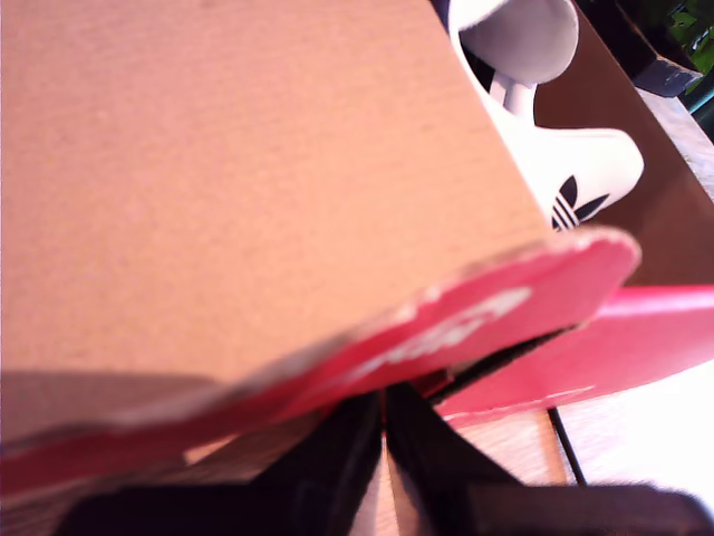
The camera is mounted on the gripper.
(1) From the camera's point of view, is pixel 417,510 or pixel 389,418 farther away?
Solution: pixel 389,418
(2) How far back from the lens is pixel 348,506?
Solution: Close to 82 mm.
(3) Could you estimate how far pixel 671,395 is from the camera?
Solution: Pixel 671,395 sits about 313 mm away.
(4) From where this photo was taken, how far away is pixel 587,442?
Solution: Looks like 255 mm.
